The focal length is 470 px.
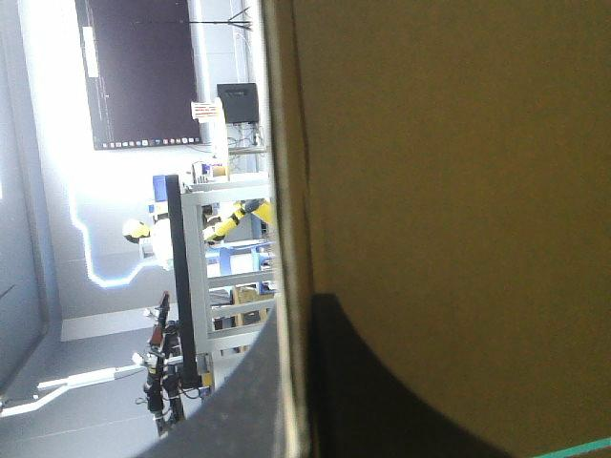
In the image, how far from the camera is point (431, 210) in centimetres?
15.0

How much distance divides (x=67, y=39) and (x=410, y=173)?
19.936 feet

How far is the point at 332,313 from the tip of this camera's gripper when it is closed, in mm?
19

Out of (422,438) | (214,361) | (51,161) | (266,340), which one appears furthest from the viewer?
(51,161)

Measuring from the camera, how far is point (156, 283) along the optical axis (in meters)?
5.818

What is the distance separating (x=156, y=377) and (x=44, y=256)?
3.836 meters

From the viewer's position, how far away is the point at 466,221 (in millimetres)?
152

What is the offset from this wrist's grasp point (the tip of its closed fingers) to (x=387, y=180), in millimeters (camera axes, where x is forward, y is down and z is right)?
(27, -39, 25)

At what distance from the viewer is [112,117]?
5.491m

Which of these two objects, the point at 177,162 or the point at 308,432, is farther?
the point at 177,162

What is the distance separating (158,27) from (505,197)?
6002 mm

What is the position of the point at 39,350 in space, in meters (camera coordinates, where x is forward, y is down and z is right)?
(5.282, 1.612, -2.903)

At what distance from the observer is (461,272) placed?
154mm

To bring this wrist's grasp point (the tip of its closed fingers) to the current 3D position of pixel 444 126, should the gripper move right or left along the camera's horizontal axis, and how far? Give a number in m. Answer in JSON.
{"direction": "right", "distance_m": 0.043}

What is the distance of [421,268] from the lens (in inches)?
5.98

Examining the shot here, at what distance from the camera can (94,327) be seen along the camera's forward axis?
5.660 metres

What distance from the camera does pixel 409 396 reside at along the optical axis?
0.241ft

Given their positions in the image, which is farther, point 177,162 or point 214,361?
point 177,162

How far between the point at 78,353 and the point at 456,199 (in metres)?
6.021

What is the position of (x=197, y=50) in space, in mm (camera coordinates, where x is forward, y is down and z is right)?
(5673, -1862, -1253)

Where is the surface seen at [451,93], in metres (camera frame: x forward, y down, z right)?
(0.147, -0.035, 0.046)

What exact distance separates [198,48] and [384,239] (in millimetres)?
5977

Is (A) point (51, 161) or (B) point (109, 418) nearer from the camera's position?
(B) point (109, 418)

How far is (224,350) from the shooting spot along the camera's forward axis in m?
2.562

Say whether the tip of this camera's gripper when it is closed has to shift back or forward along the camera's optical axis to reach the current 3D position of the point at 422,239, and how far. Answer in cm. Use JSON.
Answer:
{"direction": "forward", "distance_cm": 3.1}

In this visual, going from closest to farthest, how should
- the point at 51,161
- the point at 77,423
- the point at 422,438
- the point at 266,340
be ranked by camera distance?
1. the point at 422,438
2. the point at 266,340
3. the point at 77,423
4. the point at 51,161
